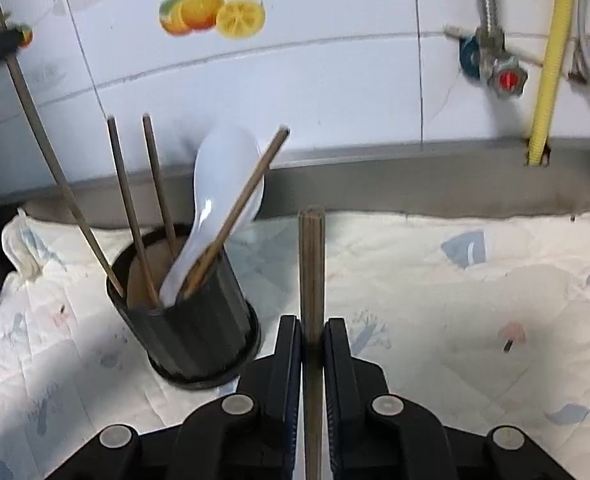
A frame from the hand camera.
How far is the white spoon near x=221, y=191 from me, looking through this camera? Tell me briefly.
Roughly 28.7 cm from the viewpoint.

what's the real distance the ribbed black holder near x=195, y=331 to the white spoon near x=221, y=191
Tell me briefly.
Roughly 10.8 cm in a straight line.

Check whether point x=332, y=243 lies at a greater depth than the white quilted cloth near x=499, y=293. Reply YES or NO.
YES.

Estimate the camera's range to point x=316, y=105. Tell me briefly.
I'd say 35.8 cm.

